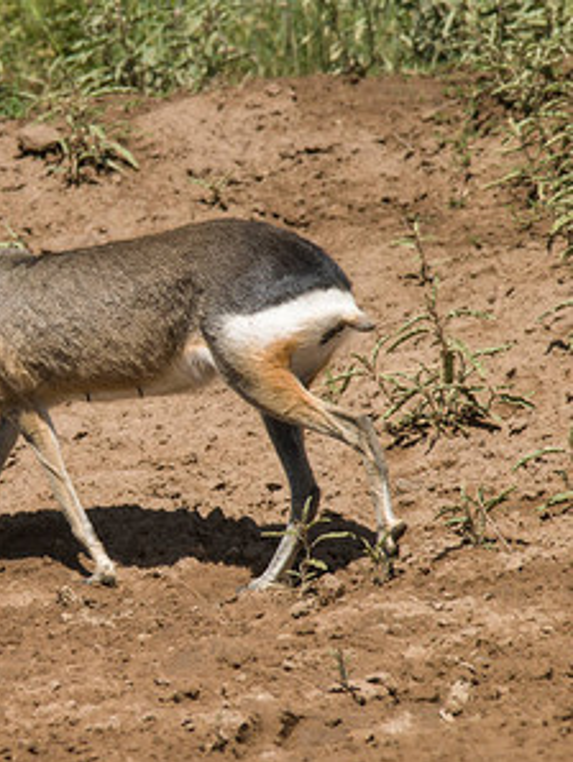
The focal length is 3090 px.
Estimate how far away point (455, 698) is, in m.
10.437
